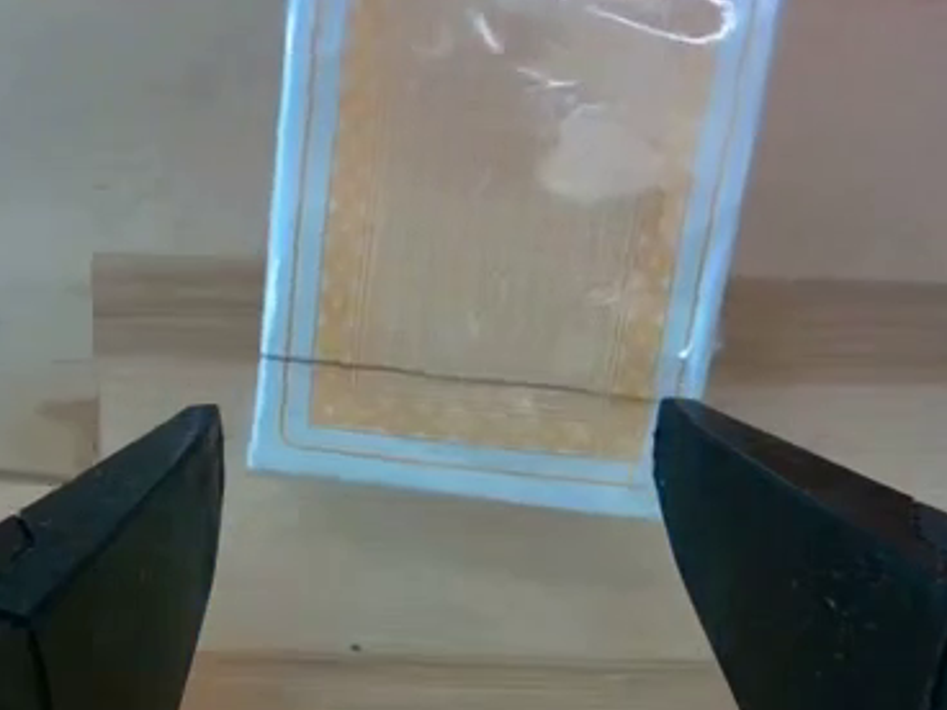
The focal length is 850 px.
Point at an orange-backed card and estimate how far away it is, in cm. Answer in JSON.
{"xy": [510, 196], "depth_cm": 12.3}
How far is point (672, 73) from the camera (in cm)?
11.6
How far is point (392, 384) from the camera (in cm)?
12.9
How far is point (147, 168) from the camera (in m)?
0.141
